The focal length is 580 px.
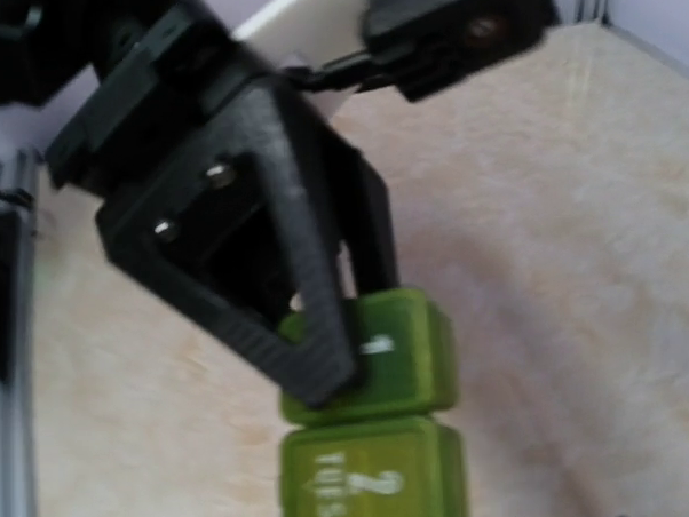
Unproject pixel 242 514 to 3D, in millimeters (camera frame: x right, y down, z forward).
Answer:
(-55, 138, 298)

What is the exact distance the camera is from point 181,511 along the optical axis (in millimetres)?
301

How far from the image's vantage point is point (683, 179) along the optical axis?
0.459 metres

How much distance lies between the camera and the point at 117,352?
0.385 meters

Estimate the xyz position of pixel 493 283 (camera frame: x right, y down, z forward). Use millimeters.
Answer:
(103, 17, 397)

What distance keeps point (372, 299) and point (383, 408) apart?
0.025 m

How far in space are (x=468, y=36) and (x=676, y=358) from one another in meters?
0.280

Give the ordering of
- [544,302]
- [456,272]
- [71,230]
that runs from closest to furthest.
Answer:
[544,302] → [456,272] → [71,230]

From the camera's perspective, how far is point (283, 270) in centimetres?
18.1

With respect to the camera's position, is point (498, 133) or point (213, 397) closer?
point (213, 397)

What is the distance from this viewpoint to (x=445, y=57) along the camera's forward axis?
162 mm

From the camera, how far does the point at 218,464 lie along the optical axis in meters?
0.320

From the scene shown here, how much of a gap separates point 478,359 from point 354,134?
10.78 inches

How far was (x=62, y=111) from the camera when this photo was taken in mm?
581

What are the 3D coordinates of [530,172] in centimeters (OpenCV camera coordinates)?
(15.9, -7.4, 48.3)

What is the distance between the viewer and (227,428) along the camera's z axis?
0.336 metres

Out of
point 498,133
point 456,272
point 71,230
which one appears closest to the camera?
point 456,272

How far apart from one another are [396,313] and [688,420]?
0.271 meters

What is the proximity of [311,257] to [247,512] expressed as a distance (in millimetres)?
221

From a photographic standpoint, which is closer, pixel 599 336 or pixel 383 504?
pixel 383 504

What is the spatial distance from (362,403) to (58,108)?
0.580 meters

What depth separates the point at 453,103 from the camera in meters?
0.572

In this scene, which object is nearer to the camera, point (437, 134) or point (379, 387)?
point (379, 387)
